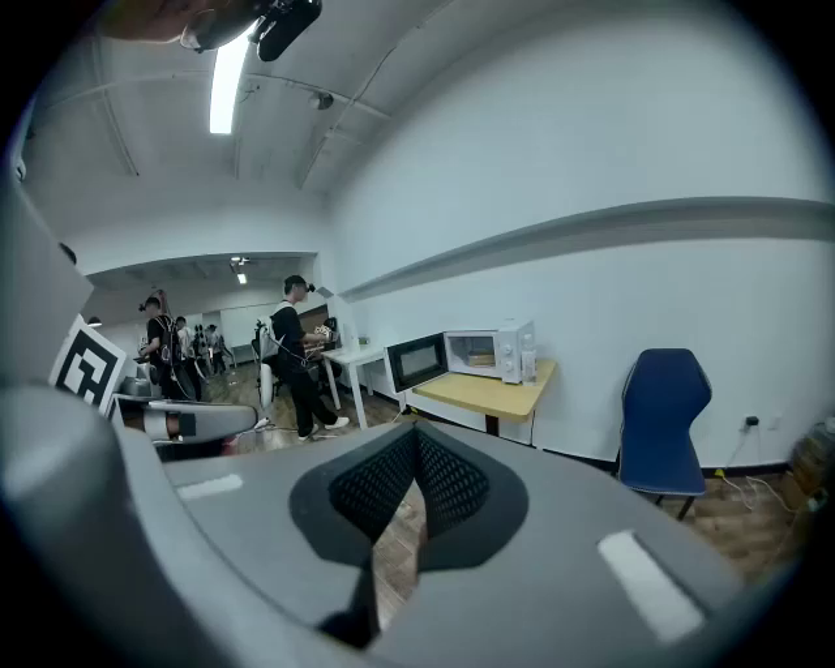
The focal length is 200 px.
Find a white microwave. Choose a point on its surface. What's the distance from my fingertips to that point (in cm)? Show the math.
Where the fingertips would meet: at (405, 422), depth: about 10.7 cm
White microwave: at (474, 360), depth: about 108.1 cm
Ahead = object depth - fingertip depth = 108.1 - 10.7 = 97.4 cm
Right of the fingertips: about 32.5 cm
Down from the fingertips: about 12.4 cm
Straight-line distance = sqrt(ahead^2 + right^2 + down^2) = sqrt(97.4^2 + 32.5^2 + 12.4^2) = 103.4 cm
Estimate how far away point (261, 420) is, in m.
2.024
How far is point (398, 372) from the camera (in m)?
0.976
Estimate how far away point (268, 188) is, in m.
2.060
